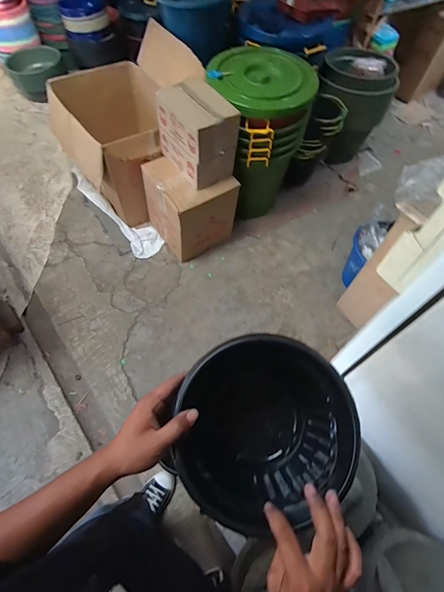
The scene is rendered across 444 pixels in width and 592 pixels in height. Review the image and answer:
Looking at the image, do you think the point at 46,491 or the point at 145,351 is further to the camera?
the point at 145,351

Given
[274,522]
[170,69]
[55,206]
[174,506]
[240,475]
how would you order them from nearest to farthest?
[274,522] → [240,475] → [174,506] → [170,69] → [55,206]

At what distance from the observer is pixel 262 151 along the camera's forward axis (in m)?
1.395

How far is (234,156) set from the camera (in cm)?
135.1

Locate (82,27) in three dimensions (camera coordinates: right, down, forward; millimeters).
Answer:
(-910, -1749, 2046)

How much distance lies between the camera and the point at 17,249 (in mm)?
1710

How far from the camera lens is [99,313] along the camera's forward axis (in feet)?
4.970

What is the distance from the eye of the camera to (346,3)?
179.2 cm

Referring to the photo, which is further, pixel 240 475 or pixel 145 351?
pixel 145 351

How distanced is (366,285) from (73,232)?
4.918 feet

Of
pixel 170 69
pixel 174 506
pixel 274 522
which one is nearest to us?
pixel 274 522

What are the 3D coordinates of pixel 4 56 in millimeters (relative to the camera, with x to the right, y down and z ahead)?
(-1424, -1568, 2060)

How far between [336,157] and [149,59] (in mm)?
1243

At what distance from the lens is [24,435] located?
4.024ft

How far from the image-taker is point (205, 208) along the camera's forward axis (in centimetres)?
145.9

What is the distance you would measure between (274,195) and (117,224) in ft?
2.990

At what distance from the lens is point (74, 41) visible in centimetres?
209.1

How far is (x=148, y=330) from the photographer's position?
59.25 inches

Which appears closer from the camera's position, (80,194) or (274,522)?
(274,522)

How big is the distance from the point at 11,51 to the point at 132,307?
197.9 centimetres

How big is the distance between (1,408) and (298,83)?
181.7 centimetres

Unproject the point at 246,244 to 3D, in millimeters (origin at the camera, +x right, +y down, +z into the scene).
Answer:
(144, -299, 1822)

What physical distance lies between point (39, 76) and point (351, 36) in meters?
2.014
